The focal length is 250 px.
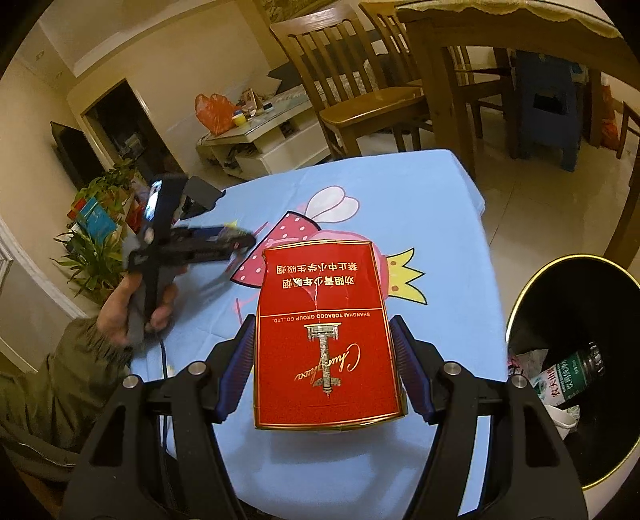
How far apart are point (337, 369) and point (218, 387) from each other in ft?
0.162

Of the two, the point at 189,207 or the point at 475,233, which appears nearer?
the point at 475,233

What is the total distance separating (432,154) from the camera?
1.051ft

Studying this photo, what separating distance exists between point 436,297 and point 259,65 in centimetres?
402.0

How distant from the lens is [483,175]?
3.078 ft

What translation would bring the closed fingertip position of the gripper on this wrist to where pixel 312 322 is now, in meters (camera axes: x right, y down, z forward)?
(-0.006, -0.008, -0.024)

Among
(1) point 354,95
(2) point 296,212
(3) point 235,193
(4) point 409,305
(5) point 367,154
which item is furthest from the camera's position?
(5) point 367,154

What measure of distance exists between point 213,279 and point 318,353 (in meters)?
0.263

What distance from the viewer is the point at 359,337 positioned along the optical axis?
10.2 centimetres

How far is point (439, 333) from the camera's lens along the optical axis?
0.533 ft

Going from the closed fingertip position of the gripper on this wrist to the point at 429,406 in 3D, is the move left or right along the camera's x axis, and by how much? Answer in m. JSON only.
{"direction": "right", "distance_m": 0.031}

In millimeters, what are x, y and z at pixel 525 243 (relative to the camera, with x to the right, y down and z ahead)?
(705, -50, 644)

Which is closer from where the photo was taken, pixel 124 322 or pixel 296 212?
pixel 124 322

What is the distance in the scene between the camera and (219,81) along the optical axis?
255.9 centimetres

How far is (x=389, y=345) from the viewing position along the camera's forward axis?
10.0cm

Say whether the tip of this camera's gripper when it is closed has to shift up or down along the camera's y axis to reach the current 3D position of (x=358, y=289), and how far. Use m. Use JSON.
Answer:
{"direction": "up", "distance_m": 0.021}

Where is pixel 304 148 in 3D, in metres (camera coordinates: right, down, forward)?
(-0.122, -0.686, 1.438)

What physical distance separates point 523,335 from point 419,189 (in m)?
0.259

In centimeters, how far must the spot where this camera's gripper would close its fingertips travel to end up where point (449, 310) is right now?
10.5

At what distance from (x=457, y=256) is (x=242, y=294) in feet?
0.749

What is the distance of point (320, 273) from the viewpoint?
0.118 metres

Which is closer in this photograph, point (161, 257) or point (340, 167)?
point (161, 257)

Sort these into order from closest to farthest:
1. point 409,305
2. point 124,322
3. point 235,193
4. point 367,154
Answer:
point 409,305
point 124,322
point 235,193
point 367,154

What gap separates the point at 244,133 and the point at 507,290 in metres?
1.411

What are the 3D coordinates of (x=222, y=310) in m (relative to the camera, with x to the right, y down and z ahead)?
(-0.117, 0.061, 0.263)

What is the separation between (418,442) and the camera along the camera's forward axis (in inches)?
4.45

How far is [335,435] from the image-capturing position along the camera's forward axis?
5.30 inches
